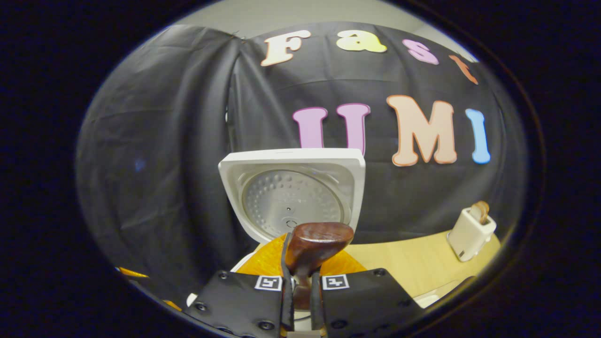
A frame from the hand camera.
Q: Camera-to-spot at pixel 221,189 range? A rough figure will do. Answer in a sentence.
A: Relative to the camera, the spot at pixel 221,189 sits at a depth of 0.57 m.
Q: Say the depth of the spot at pixel 248,133. A rough figure will do. Answer in a sentence.
A: The picture puts the spot at pixel 248,133 at a depth of 0.57 m.
Q: Can you tell if the spot at pixel 297,181 is closer to the camera than the spot at pixel 244,144?
A: Yes.
Q: Estimate the distance that separates the spot at pixel 297,181 and the spot at pixel 221,189. A rough figure will do. Answer in a sentence.
A: The distance from the spot at pixel 297,181 to the spot at pixel 221,189 is 0.49 m.
Q: depth of the spot at pixel 240,162
A rough figure will do. Answer in a sentence.
A: The spot at pixel 240,162 sits 0.20 m from the camera.
